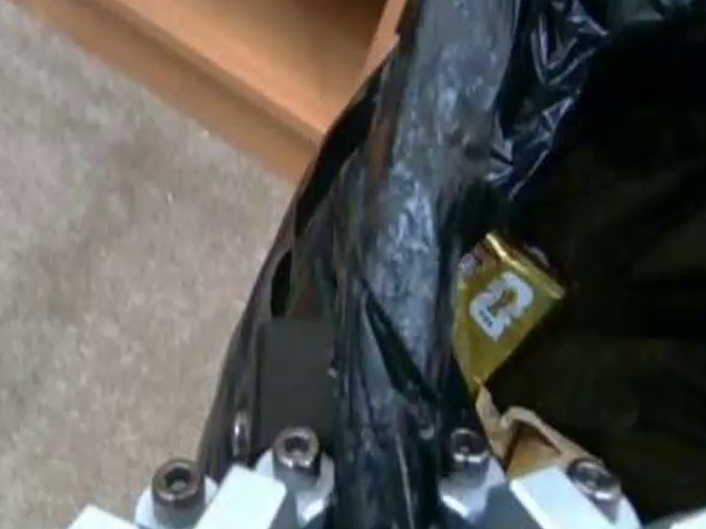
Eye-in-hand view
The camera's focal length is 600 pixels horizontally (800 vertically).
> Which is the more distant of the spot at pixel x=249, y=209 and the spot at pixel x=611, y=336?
The spot at pixel x=249, y=209
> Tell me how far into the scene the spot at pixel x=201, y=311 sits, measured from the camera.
48.6cm
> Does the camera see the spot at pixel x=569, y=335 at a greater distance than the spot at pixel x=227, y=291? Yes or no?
No
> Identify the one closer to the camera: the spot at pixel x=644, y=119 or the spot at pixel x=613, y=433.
The spot at pixel x=644, y=119
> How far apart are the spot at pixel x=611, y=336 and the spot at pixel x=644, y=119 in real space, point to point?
8.3cm
